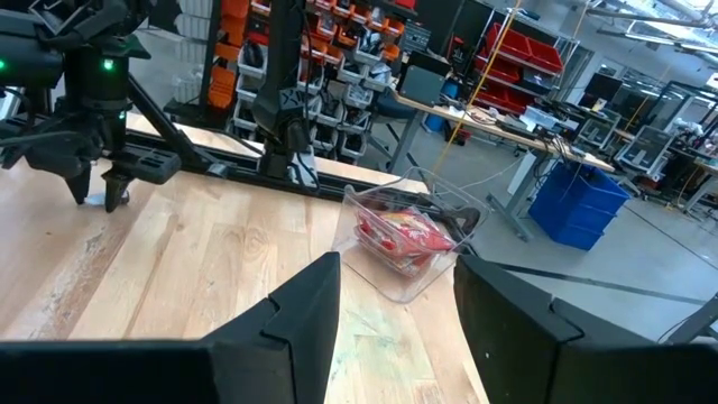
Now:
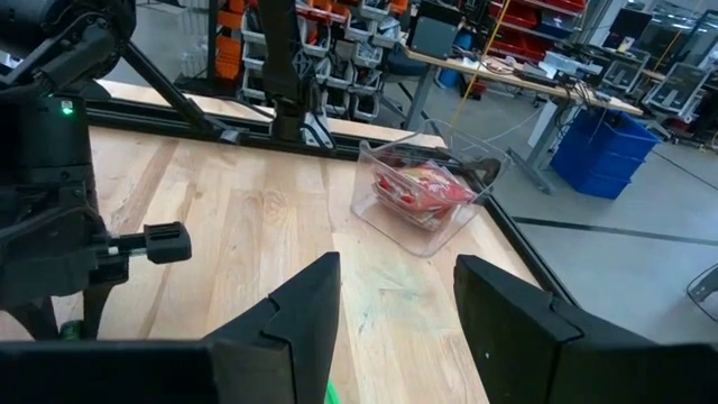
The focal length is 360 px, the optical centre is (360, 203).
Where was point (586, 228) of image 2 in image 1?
[561, 277]
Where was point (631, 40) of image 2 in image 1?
[603, 102]
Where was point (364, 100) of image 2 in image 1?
[351, 138]
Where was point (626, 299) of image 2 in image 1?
hidden
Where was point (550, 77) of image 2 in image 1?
[529, 131]
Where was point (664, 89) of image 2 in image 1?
[634, 148]
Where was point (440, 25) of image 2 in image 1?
[429, 74]
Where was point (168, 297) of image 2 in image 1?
[138, 334]
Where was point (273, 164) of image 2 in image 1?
[257, 200]
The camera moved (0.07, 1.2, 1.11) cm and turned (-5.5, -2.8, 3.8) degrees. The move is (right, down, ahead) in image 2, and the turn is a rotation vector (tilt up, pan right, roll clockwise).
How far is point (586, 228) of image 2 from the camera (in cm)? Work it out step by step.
In image 1: (561, 277)
Lens distortion: small
Corrected for the turn = (561, 277) rotated by (5.5, 2.8, -3.8) degrees = (585, 229)
Parallax in x = 585 - 586 = -1 px, too small to triangulate
Depth by eye ~ 262.9 cm
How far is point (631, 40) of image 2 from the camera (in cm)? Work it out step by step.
In image 1: (603, 102)
Lens distortion: small
Corrected for the turn = (603, 102) rotated by (5.5, 2.8, -3.8) degrees = (630, 41)
Parallax in x = 630 - 631 = -1 px, too small to triangulate
Depth by eye ~ 455.1 cm
